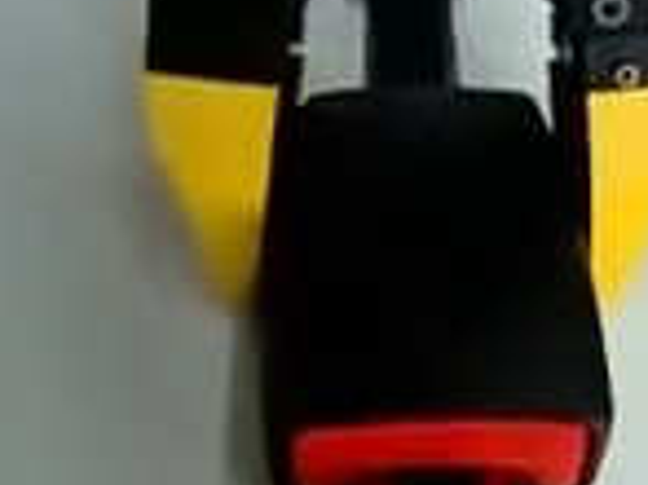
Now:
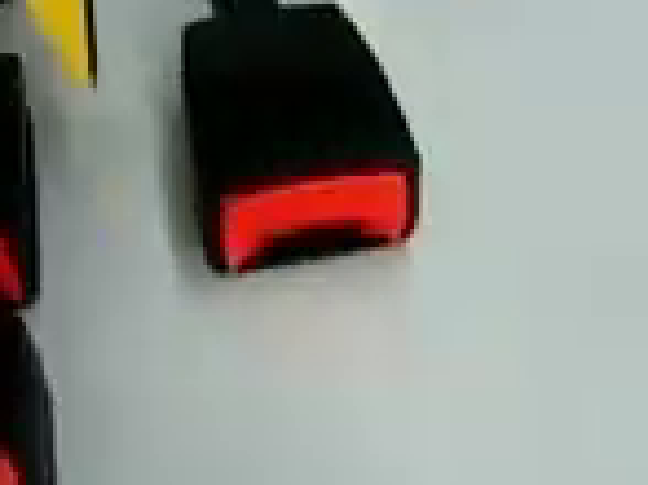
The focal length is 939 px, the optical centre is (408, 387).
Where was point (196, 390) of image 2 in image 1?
out of view
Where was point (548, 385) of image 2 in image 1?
out of view
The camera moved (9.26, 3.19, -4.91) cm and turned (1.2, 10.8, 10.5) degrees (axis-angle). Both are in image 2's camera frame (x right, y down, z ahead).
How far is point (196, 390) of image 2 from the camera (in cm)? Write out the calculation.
Match in image 1: out of view, so can't triangulate
Depth by eye ≈ 20.4 cm
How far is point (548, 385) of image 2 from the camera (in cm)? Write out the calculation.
Match in image 1: out of view, so can't triangulate
Depth by eye ≈ 21.5 cm
